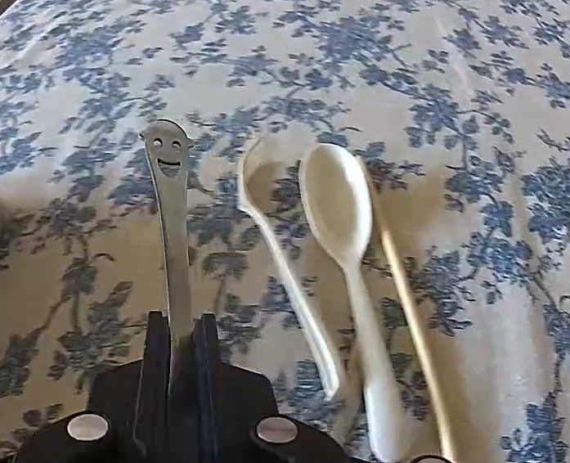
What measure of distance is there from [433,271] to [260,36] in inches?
10.05

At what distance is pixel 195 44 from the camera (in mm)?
387

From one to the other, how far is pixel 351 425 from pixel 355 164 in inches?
4.99

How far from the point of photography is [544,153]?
0.917 feet

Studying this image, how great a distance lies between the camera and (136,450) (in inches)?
3.02

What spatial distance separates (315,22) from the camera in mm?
403

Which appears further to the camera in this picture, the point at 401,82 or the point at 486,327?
the point at 401,82

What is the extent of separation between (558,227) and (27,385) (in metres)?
0.27

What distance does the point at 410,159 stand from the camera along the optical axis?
28.1 cm

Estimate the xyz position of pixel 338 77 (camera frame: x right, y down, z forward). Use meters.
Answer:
(0.040, -0.106, 0.340)

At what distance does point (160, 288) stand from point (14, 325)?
75 millimetres

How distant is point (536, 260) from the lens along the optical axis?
9.05 inches

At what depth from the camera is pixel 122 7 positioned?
46.3 cm

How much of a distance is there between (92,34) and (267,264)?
0.32 metres

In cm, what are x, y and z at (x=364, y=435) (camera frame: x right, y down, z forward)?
(3.3, 7.7, 18.1)

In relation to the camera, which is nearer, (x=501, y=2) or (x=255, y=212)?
(x=255, y=212)

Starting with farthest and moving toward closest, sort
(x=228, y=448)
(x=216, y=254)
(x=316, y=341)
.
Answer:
(x=216, y=254), (x=316, y=341), (x=228, y=448)

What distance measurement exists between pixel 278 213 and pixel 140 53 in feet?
0.72

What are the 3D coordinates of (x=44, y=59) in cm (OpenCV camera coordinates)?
(-21.4, -15.8, 40.1)

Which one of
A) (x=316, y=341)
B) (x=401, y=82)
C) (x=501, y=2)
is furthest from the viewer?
(x=501, y=2)

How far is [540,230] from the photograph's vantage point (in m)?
0.24

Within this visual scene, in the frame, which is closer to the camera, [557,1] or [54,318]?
[54,318]

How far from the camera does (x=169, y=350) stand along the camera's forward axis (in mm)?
106
